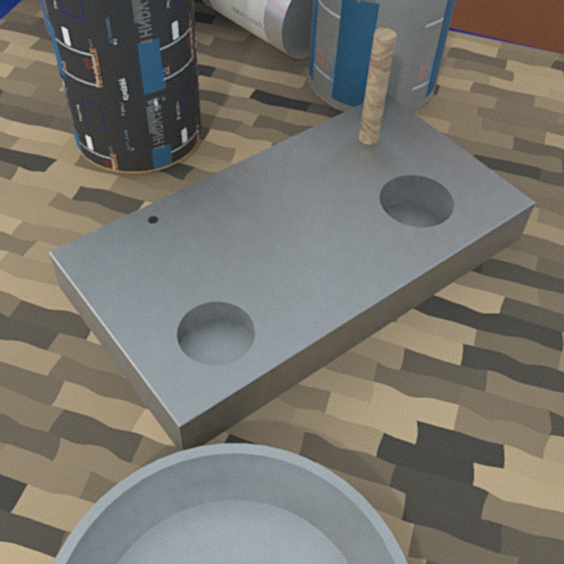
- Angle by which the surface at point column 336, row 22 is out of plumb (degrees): 0
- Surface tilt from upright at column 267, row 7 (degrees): 19
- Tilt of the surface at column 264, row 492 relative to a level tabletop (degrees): 58
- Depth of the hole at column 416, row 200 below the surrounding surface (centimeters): 1.8
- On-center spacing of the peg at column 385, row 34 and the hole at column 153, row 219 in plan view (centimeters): 11.5
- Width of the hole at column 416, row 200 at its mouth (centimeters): 3.4
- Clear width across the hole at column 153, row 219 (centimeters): 0.5
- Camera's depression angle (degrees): 51
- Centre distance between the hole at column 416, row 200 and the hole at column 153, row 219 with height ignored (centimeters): 11.8
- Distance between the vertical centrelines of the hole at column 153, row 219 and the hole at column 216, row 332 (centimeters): 6.7
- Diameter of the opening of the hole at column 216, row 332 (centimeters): 3.0
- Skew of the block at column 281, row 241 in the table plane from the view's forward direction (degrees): 50
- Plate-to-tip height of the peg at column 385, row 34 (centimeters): 5.7
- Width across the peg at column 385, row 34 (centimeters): 0.9
